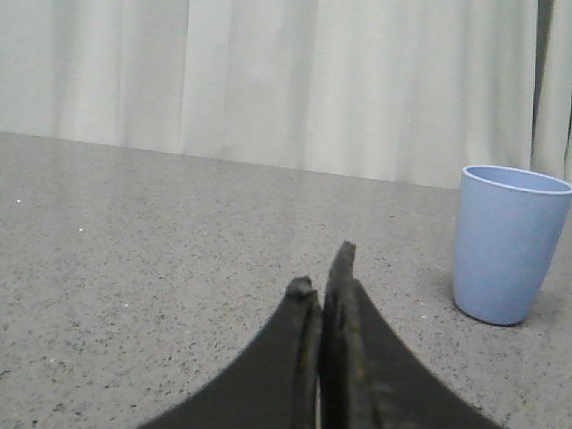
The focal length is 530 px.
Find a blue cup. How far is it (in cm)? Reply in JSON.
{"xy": [511, 213], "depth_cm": 35.9}
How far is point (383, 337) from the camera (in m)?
0.093
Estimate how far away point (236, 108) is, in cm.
77.0
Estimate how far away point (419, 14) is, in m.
0.735
